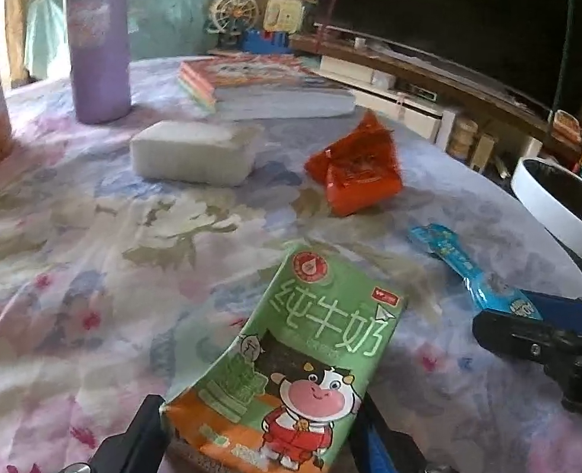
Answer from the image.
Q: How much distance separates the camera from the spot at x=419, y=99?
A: The depth is 1.349m.
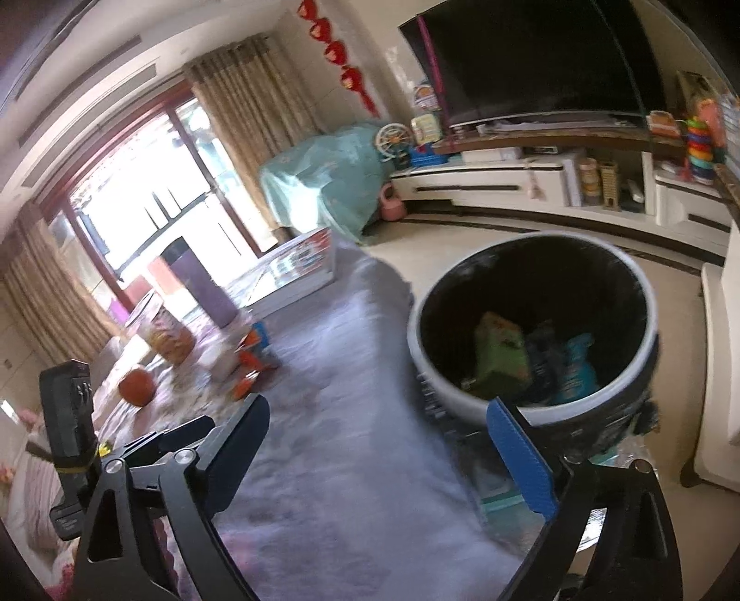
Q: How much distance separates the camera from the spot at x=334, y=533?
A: The depth is 0.138m.
